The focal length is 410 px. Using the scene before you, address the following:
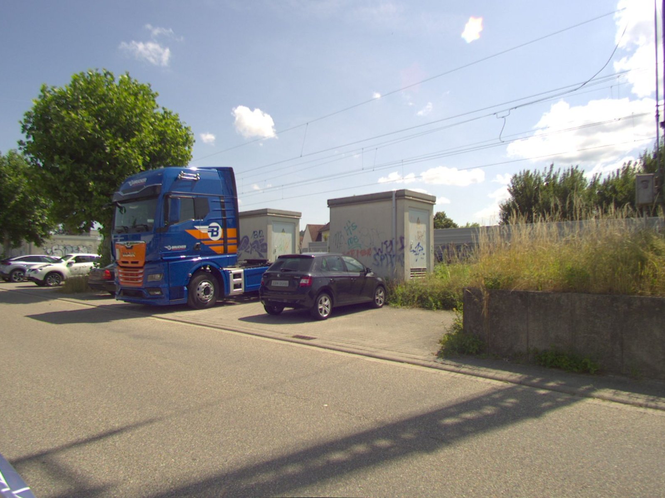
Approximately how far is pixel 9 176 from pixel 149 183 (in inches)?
917

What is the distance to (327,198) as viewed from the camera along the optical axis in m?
14.3

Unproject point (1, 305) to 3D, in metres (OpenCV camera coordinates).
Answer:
(-10.13, 1.67, 12.30)

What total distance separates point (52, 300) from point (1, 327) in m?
5.85

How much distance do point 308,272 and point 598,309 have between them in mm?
5304

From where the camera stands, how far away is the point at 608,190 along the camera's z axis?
26662 millimetres

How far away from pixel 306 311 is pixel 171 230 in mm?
4025

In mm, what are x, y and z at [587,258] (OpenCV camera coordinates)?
(3435, 125, 5734)

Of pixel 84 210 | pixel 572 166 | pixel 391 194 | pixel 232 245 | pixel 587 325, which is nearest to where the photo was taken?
pixel 587 325

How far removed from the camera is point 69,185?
47.3 feet

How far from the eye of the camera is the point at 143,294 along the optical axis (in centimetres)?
1002

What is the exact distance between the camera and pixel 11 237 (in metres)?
27.7

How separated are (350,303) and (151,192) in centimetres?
560

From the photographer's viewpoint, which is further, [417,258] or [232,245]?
[417,258]

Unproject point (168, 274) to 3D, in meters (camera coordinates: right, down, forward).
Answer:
(-4.06, 0.60, 10.10)

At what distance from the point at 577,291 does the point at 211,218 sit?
8800 mm

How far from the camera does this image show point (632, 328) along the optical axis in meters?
4.75

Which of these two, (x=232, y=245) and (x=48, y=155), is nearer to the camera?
(x=232, y=245)

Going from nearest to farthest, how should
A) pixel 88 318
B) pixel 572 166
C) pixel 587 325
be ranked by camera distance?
pixel 587 325, pixel 88 318, pixel 572 166

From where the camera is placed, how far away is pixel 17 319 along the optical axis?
31.3ft

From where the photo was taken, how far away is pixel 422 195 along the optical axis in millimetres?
12995

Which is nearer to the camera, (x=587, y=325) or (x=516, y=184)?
(x=587, y=325)

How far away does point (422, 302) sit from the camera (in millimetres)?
11294
